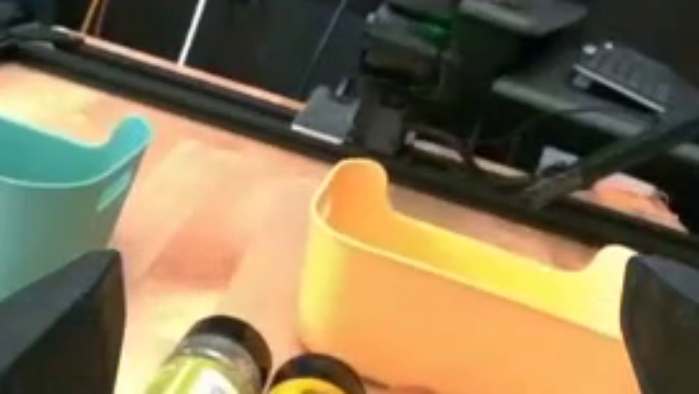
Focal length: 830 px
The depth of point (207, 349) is 35.7 cm.
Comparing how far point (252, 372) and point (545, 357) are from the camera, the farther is point (545, 357).
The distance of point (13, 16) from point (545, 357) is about 300.5 cm.
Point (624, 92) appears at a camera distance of 111.3 cm.
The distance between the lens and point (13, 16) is 300.0 cm.
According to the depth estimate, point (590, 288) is 55.8 cm from the camera.
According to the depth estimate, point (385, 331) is 45.7 cm from the camera.
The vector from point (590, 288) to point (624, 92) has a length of 62.3 cm.
